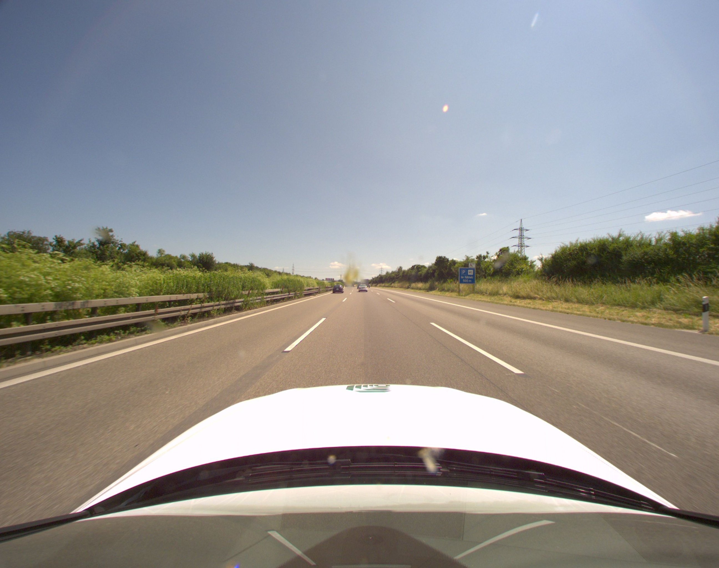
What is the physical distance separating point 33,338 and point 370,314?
10.9m

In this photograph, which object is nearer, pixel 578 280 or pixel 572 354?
pixel 572 354

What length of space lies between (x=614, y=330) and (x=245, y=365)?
10797 millimetres

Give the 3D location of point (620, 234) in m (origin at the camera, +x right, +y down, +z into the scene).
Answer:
(17.01, -3.13, 17.88)

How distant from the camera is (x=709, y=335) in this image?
7.65 metres

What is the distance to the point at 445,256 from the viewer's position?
51.2 m

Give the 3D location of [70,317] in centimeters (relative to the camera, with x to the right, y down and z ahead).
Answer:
(-703, 82, 642)

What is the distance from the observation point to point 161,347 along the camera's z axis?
6826 mm

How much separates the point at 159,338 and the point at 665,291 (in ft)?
69.0

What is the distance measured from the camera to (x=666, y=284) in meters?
13.5

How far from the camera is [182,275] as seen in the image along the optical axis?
11.3 m

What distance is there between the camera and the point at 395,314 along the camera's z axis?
13.6 m

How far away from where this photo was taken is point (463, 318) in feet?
38.7

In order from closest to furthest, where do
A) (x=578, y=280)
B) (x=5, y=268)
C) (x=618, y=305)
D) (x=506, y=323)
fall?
1. (x=5, y=268)
2. (x=506, y=323)
3. (x=618, y=305)
4. (x=578, y=280)

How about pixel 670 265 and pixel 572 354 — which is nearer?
pixel 572 354

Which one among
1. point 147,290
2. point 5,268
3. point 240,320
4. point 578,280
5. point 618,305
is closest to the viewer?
point 5,268

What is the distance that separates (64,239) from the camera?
95.0ft

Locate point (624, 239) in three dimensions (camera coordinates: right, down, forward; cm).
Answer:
(1688, -277, 1747)

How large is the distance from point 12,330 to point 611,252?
26640 millimetres

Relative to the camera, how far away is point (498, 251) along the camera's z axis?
113ft

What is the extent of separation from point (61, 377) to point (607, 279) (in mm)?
24317

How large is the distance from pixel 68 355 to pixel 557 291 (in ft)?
80.2

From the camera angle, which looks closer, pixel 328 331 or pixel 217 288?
pixel 328 331
